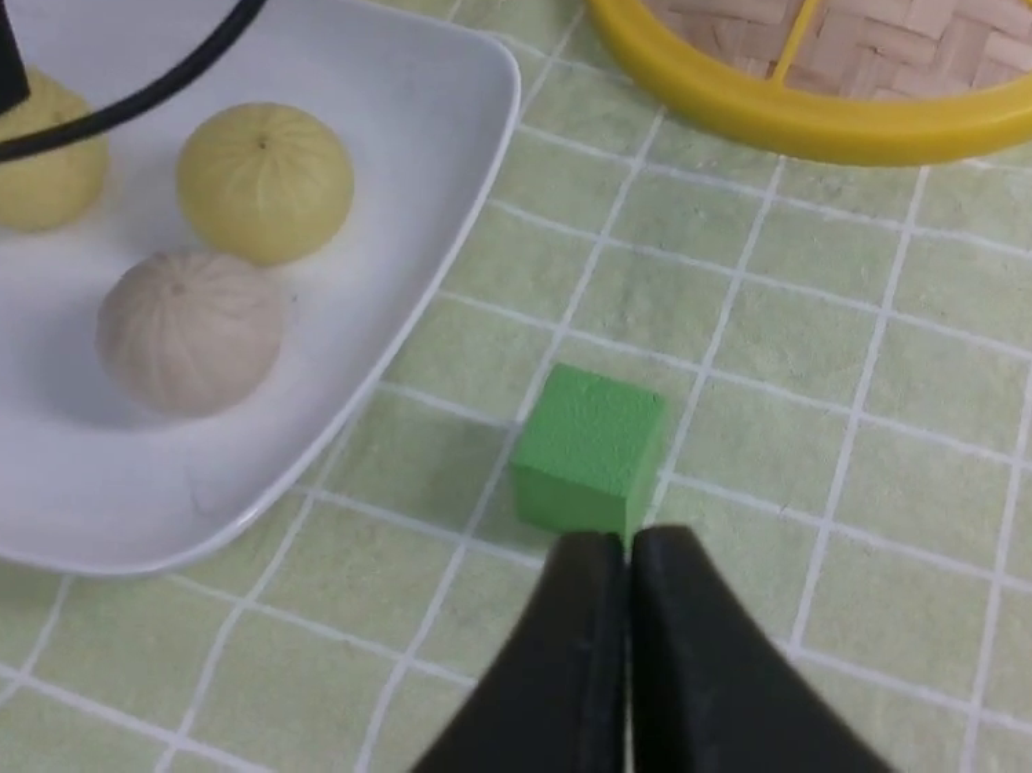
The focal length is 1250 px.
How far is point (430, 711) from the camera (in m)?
0.330
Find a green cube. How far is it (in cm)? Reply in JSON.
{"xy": [590, 440], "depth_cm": 34.0}
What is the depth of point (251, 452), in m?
0.371
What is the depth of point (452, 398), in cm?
38.9
